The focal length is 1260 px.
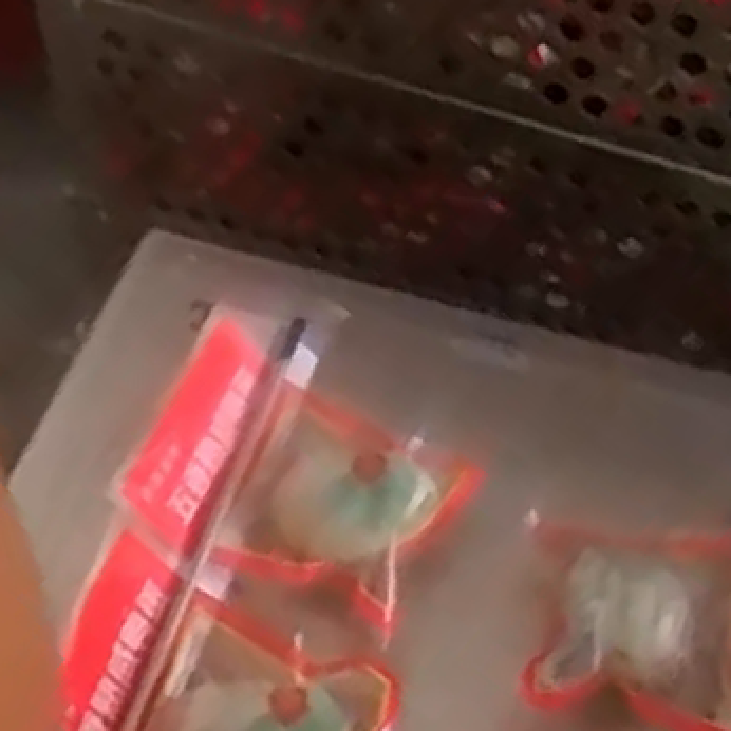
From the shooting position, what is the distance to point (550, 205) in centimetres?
69.7

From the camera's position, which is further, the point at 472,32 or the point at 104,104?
the point at 104,104

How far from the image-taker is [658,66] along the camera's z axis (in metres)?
0.610

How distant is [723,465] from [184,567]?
0.783 ft

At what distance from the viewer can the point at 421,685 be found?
0.445m

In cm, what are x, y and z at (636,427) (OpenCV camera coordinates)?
(11.9, 2.7, 54.5)

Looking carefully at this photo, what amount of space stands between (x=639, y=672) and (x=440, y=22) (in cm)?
36.0

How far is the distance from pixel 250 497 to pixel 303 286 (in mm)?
136

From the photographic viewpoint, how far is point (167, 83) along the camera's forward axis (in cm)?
73.3

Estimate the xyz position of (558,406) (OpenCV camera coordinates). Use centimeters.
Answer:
(8.6, 1.8, 55.3)

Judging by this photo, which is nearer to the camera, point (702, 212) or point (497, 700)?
point (497, 700)

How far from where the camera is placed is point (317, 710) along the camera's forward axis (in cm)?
40.3

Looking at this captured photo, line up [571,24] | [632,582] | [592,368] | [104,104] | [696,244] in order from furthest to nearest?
[104,104], [696,244], [571,24], [592,368], [632,582]

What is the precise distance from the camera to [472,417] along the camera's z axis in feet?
1.884

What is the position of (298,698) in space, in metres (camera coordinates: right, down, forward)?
(-0.022, 0.108, 0.402)

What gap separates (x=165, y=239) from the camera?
58.5 cm

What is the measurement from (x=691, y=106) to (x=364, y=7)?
17.3 centimetres

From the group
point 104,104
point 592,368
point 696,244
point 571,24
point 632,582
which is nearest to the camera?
point 632,582

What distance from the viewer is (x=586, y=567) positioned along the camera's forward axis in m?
0.432

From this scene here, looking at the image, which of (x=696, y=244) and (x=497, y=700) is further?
(x=696, y=244)

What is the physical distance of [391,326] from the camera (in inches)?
22.59

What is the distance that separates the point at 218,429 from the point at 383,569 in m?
0.083

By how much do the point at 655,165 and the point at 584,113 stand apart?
0.047 meters
